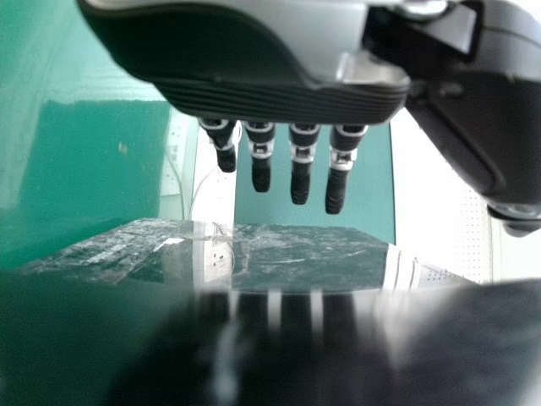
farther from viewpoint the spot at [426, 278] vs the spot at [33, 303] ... the spot at [426, 278]
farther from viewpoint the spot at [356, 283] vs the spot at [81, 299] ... the spot at [356, 283]
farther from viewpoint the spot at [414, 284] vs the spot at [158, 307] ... the spot at [414, 284]
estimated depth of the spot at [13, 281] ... 0.128 meters
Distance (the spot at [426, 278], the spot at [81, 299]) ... 0.180 meters
